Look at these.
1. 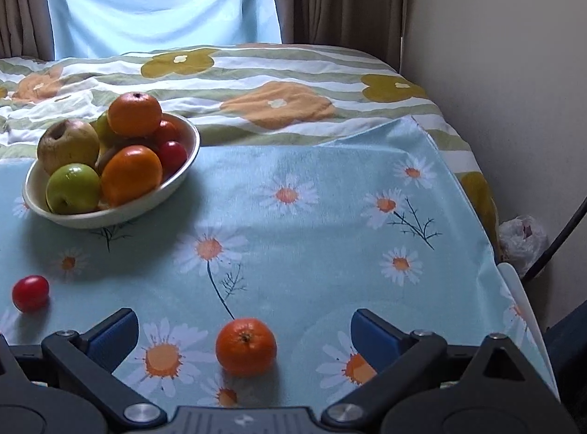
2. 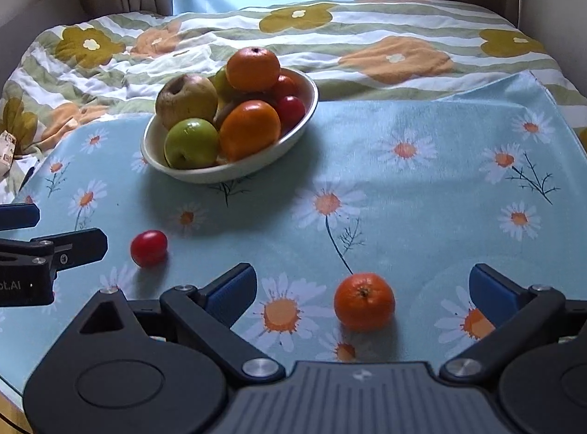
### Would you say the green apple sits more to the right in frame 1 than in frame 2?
No

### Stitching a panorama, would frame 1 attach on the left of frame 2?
No

